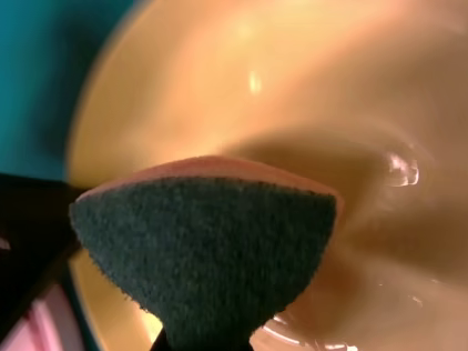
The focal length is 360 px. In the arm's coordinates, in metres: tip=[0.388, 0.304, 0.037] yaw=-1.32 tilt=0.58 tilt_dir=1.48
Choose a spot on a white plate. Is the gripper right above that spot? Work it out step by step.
White plate: at (387, 94)
Spot straight below the gripper: (260, 274)
Gap right in the picture ≈ 0.033 m
Gap up in the picture ≈ 0.061 m
Picture right, in the arm's axes = (cos(yaw), sin(yaw)) = (cos(-1.32), sin(-1.32)) = (0.248, -0.969)
Picture up, in the arm's axes = (-sin(yaw), cos(yaw)) = (0.969, 0.248)
Move = gap right * picture right + gap up * picture up = 0.033 * (0.248, -0.969) + 0.061 * (0.969, 0.248) = (0.067, -0.017) m
New position = tip + move = (0.388, 0.304) + (0.067, -0.017) = (0.455, 0.287) m
Distance to move = sqrt(0.067^2 + (-0.017)^2) = 0.069 m
Lined up (within 0.02 m)? 0.069 >= 0.02, so no
